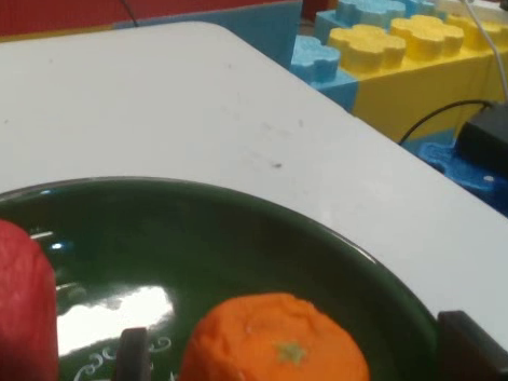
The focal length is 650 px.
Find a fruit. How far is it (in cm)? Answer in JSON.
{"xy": [275, 367], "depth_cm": 19.3}
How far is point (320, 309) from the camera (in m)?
0.27
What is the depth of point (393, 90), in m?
1.15
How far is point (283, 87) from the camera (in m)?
0.47
